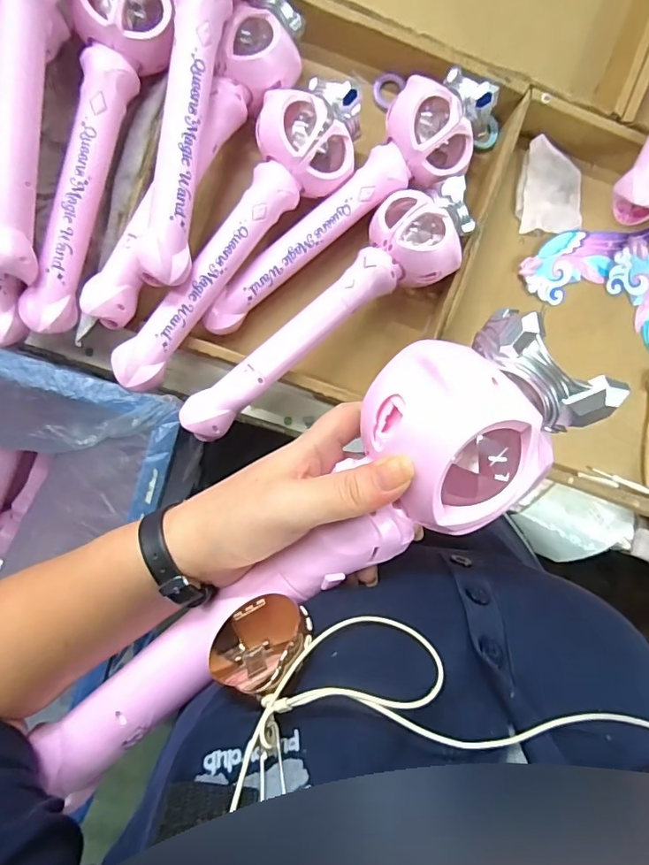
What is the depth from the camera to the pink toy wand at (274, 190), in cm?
49.5
